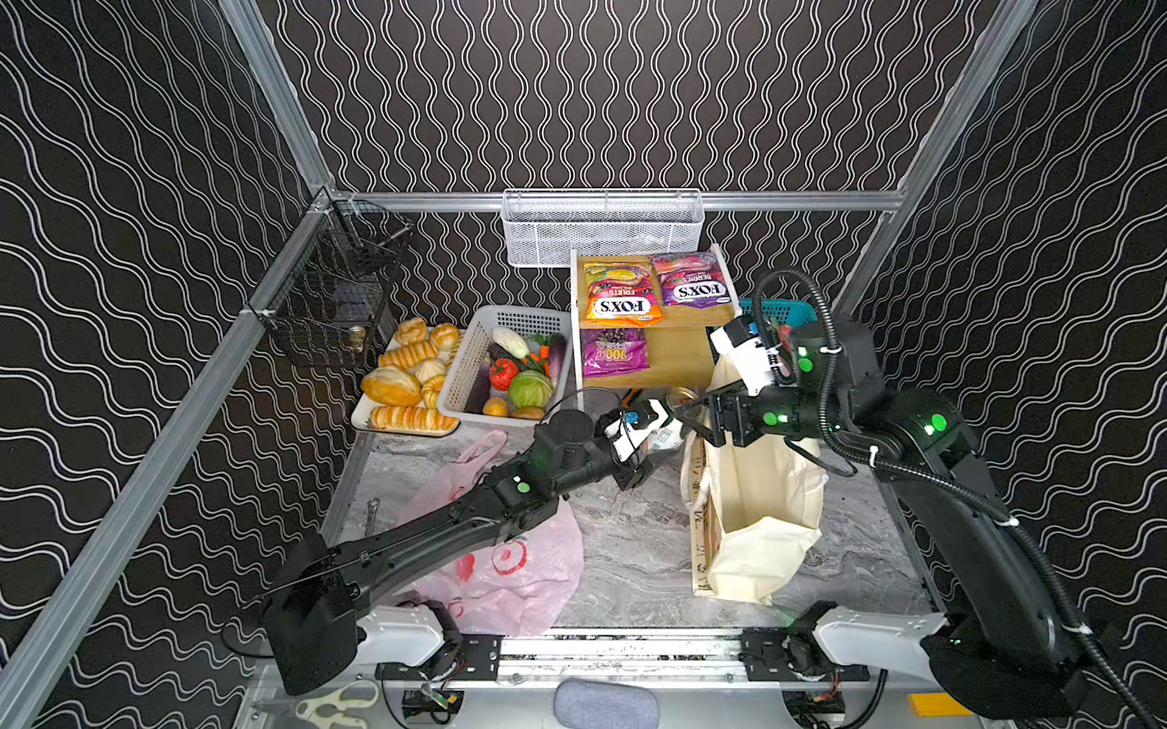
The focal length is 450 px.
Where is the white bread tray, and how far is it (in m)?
(362, 417), 1.059 m
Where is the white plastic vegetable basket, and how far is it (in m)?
(509, 366), 1.078 m
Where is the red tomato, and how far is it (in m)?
(502, 371), 1.072 m
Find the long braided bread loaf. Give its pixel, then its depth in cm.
(384, 417), 102.9 cm
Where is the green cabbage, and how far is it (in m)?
(530, 389), 1.009 m
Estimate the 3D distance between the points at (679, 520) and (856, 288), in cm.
71.7
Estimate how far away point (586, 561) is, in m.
0.85
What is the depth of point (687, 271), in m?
0.83
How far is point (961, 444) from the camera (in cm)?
39.8
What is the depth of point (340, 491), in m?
1.00
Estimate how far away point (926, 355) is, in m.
0.90
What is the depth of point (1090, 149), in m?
0.59
